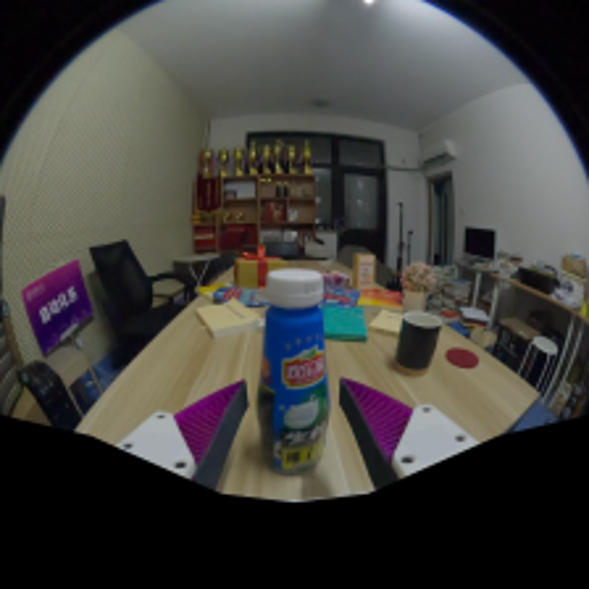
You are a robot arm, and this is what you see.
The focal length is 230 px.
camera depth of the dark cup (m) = 0.377
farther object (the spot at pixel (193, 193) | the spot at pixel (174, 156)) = spot at pixel (193, 193)
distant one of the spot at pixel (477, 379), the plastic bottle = spot at pixel (477, 379)
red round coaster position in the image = (464, 356)
